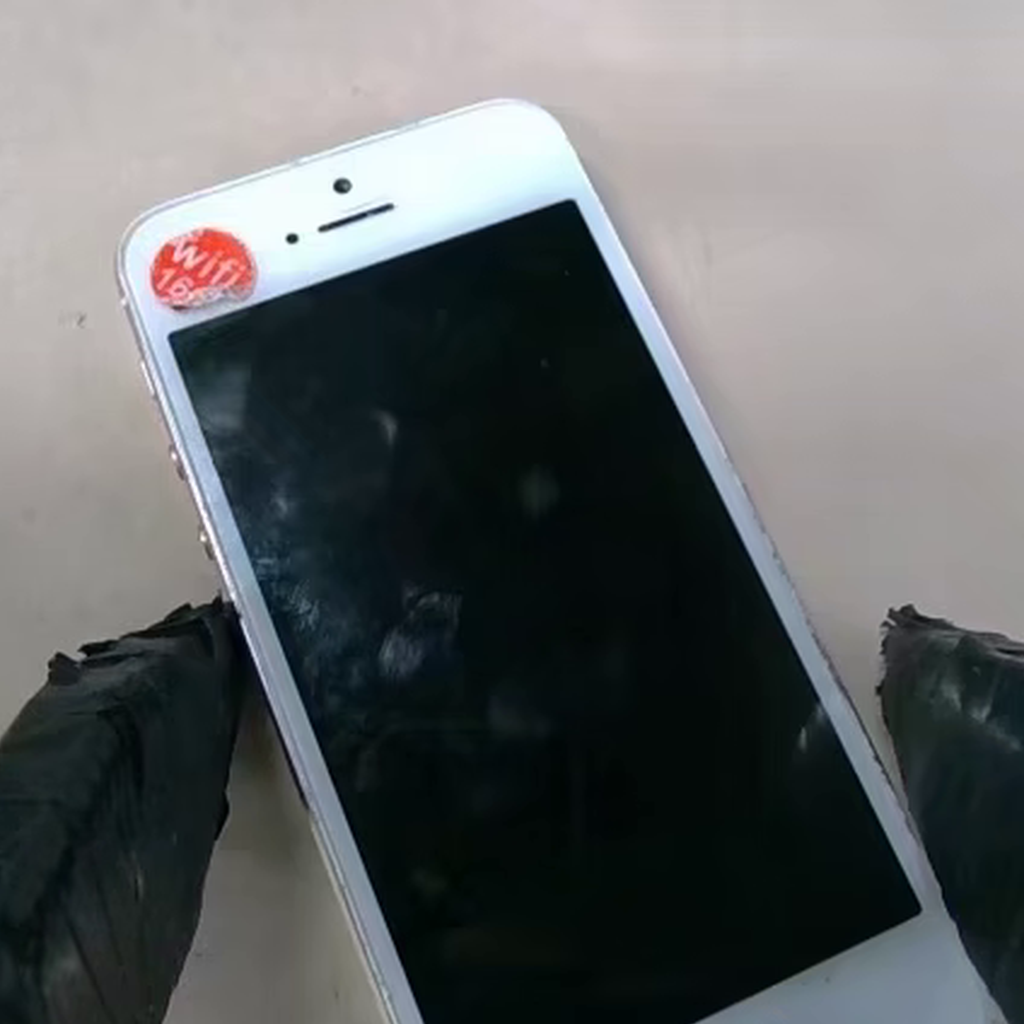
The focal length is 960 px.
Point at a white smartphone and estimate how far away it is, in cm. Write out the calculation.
Location: (532, 653)
Edges: (288, 757), (784, 572)
Size in pixels = √((784 - 288)² + (757 - 572)²) = 529 px
Physical size ≈ 5.6 cm
Depth = focal length × physical size / size in pixels = 960 × 5.6 / 529 = 10.2 cm
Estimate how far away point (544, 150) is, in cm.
11.8
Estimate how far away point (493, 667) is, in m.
0.099
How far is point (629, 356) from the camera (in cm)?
11.1
